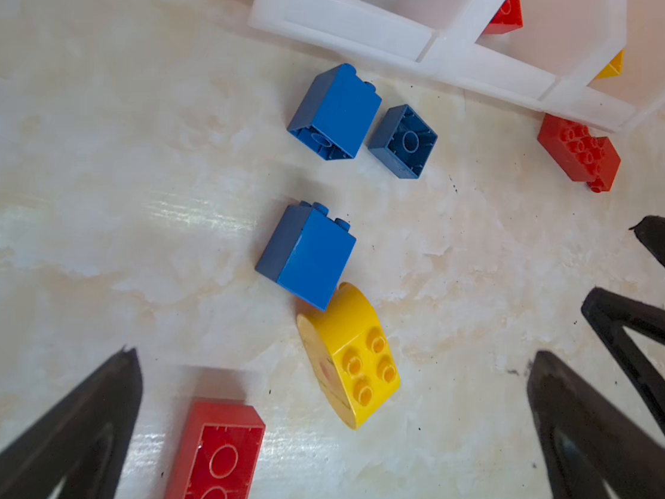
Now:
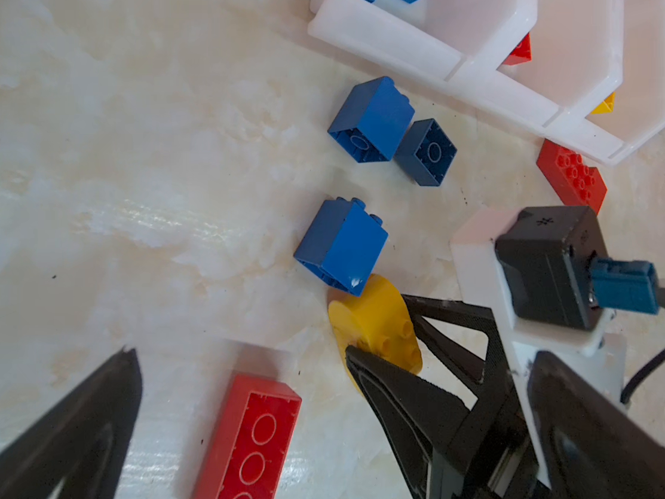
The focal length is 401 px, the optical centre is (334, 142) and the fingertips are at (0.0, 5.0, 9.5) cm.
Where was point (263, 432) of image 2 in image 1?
[223, 464]
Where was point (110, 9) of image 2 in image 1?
[15, 20]
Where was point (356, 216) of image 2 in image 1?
[317, 224]
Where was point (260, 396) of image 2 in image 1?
[216, 427]
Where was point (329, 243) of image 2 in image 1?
[286, 256]
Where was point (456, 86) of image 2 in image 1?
[430, 66]
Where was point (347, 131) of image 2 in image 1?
[306, 128]
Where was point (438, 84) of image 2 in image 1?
[410, 65]
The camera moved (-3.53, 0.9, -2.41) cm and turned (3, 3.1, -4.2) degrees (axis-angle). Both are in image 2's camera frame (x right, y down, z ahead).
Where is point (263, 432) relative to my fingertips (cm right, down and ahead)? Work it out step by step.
Same point in image 1: (223, 464)
Lens distortion: small
Without the rotation = (223, 464) rotated by (-3, -3.1, 4.2) degrees = (168, 496)
Parallax in x = 168 - 263 = -95 px
Pixels from centre = 168 - 334 = -166 px
Depth = (focal length × move right - pixels from centre × move ahead) / parallax = (401 × (-3.53) - (-166) × (-2.41)) / (-95) = (-1415.53 - 400.06) / (-95) = -1815.59 / (-95) = 19.1 cm
Right of the camera ≈ -3.4 cm
Down from the camera ≈ 12.9 cm
From the fingertips = (right, down, depth) - fingertips = (-3.4, 12.9, 19.1) - (0.0, 5.0, 9.5) = (-3.4, 7.9, 9.6) cm
If I closed now, would that point be between the fingertips? no
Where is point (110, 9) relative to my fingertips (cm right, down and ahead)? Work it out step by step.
Same point in image 1: (15, 20)
Lens distortion: small
Without the rotation = (15, 20) rotated by (-3, -3.1, 4.2) degrees = (-7, 13)
Parallax in x = -7 - 110 = -117 px
Pixels from centre = -7 - 334 = -341 px
Depth = (focal length × move right - pixels from centre × move ahead) / parallax = (401 × (-3.53) - (-341) × (-2.41)) / (-117) = (-1415.53 - 821.81) / (-117) = -2237.34 / (-117) = 19.1 cm
Right of the camera ≈ -10.7 cm
Down from the camera ≈ -5.9 cm
From the fingertips = (right, down, depth) - fingertips = (-10.7, -5.9, 19.1) - (0.0, 5.0, 9.5) = (-10.7, -10.9, 9.6) cm
If I closed now, would that point be between the fingertips? no
